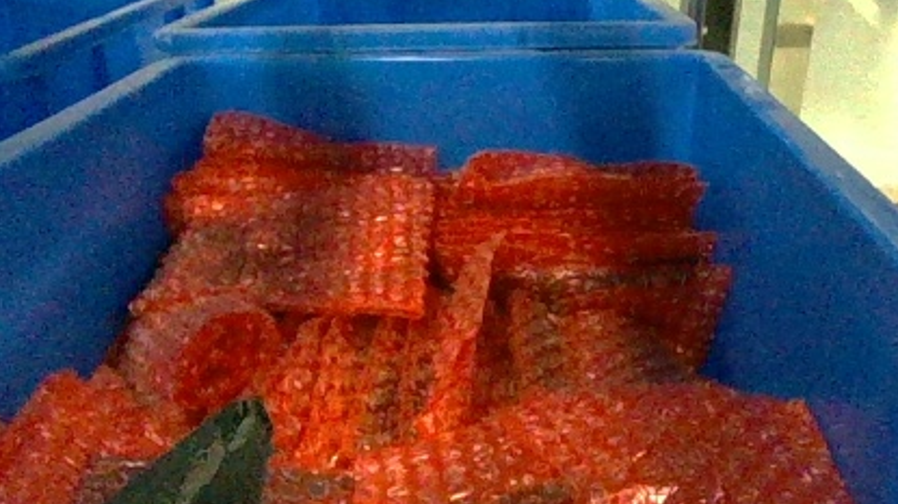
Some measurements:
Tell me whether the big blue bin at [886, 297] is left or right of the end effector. Right.
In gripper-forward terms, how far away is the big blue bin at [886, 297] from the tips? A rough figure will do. 0.14 meters.
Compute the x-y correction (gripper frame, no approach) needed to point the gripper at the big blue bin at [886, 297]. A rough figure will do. 0.10 meters right; 0.08 meters down.
